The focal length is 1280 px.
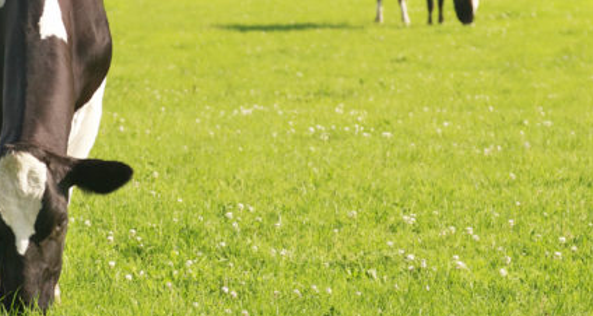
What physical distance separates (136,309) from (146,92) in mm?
12225

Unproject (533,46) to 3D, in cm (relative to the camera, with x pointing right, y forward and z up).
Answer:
(469, 2562, 221)

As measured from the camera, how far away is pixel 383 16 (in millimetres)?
30240

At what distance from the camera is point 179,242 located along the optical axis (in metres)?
9.82

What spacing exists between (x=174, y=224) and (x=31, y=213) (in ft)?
11.4

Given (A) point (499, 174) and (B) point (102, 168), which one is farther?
(A) point (499, 174)

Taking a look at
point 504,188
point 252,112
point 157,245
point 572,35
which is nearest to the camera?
point 157,245

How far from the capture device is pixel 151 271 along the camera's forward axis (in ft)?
29.3

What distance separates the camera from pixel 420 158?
46.5ft

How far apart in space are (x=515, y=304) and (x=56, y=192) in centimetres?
315

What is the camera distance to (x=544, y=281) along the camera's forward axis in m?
8.99

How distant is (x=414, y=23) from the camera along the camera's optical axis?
29104mm

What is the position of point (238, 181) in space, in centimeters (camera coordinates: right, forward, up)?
(-56, 1239, -22)

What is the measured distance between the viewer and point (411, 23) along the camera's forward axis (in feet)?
95.3

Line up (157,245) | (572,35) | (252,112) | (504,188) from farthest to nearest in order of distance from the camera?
(572,35)
(252,112)
(504,188)
(157,245)

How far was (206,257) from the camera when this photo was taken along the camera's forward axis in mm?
9417

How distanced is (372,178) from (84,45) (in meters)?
5.24

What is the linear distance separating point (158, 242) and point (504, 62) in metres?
15.2

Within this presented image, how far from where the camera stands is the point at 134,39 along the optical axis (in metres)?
26.2

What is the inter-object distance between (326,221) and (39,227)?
4103mm

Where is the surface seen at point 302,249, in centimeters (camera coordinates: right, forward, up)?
(5, 979, -69)

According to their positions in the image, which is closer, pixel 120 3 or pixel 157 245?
pixel 157 245

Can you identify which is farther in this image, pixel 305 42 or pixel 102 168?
pixel 305 42
